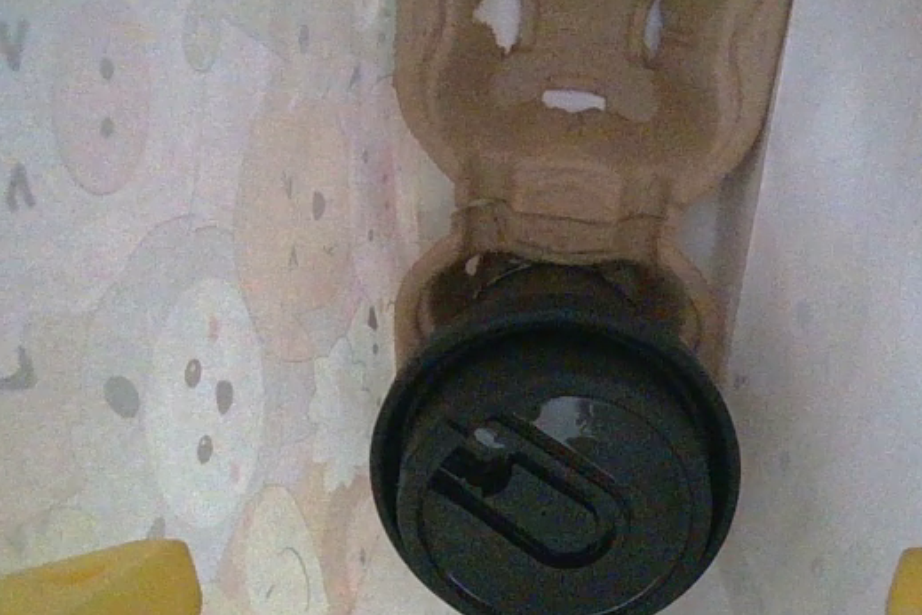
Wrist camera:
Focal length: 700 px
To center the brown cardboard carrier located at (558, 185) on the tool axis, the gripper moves 0.2 inches right and 0.6 inches up.
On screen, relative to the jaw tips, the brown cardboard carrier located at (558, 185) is higher.
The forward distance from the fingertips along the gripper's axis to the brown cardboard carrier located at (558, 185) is 5.6 inches.
